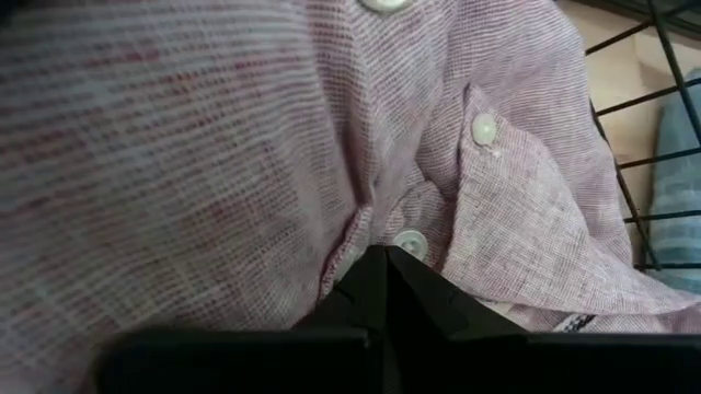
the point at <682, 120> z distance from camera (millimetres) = 220
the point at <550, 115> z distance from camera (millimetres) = 125
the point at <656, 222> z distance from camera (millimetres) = 199
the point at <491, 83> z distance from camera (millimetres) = 116
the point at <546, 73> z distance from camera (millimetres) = 119
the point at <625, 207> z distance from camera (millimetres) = 201
